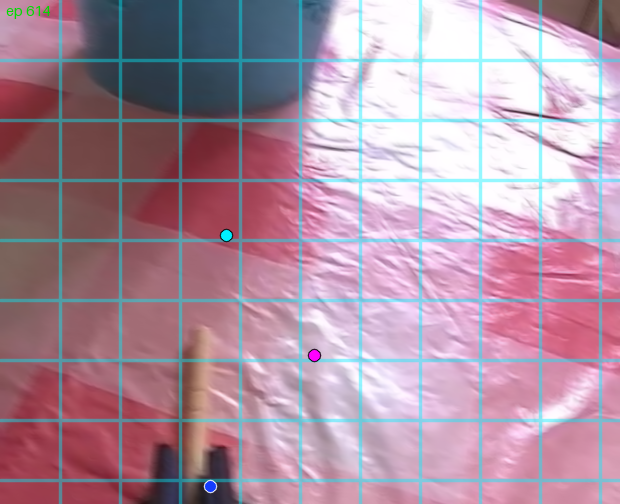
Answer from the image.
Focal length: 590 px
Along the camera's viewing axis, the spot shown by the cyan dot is 6.9 inches out.
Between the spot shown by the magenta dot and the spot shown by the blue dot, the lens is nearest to the spot shown by the blue dot.
